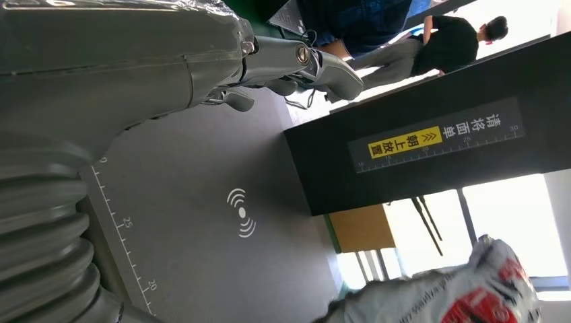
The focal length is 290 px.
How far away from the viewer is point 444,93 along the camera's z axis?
1.167 feet

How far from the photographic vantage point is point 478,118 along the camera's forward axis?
1.131 ft

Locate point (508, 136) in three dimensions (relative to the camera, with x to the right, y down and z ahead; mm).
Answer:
(259, -32, 335)

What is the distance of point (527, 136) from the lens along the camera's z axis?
32.8 cm

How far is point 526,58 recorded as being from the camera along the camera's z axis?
31.4cm

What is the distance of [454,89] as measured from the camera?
0.350 meters

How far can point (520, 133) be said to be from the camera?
0.330 metres

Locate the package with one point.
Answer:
(465, 296)

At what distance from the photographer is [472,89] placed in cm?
34.1

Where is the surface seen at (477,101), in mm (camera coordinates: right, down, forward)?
(227, -74, 342)

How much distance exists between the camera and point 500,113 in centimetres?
33.4
